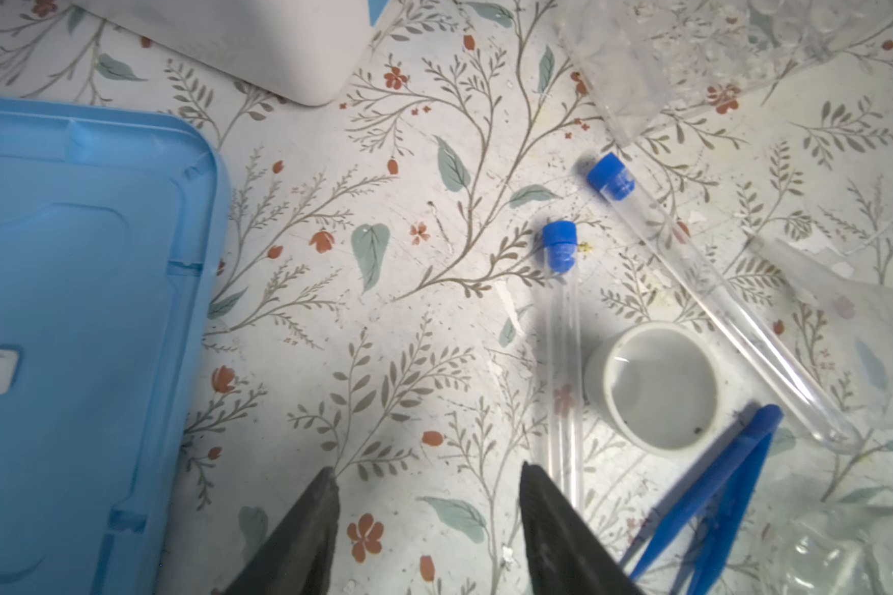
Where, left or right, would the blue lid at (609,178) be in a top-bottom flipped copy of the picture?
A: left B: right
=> B: right
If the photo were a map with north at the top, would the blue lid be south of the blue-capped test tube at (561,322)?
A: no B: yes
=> A: no
